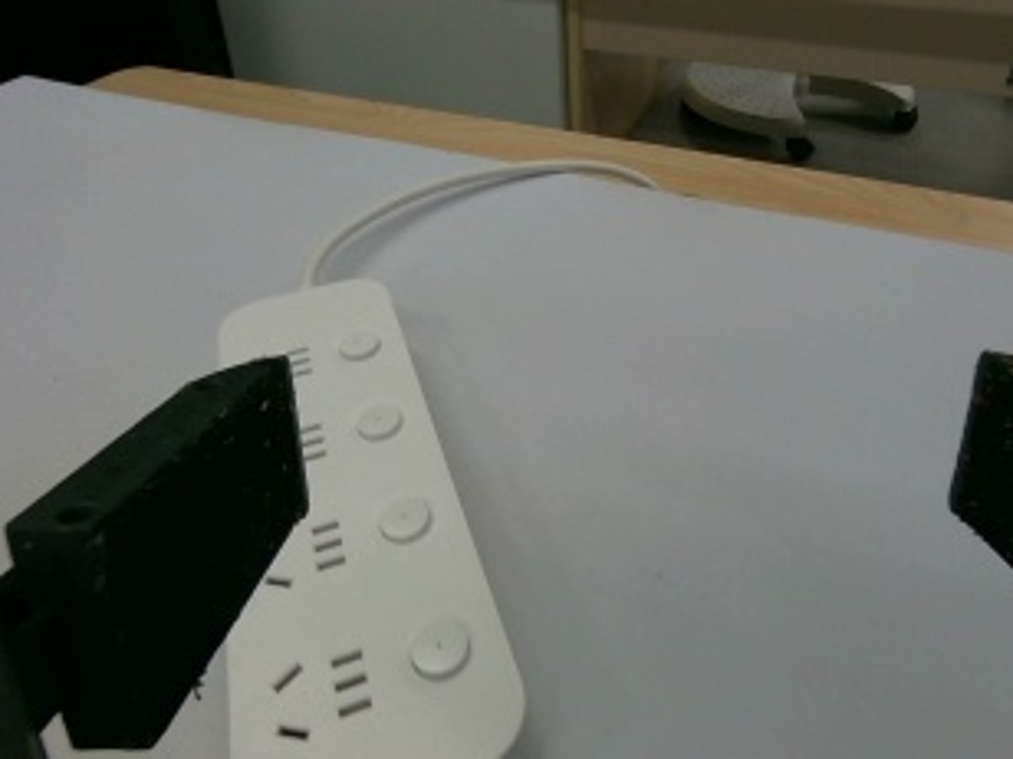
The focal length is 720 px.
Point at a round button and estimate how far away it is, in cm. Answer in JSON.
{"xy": [442, 642], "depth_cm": 17.6}
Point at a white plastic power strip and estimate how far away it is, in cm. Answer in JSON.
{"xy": [370, 652], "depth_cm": 17.7}
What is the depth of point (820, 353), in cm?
30.1
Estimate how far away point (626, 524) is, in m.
0.238
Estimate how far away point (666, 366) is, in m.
0.296
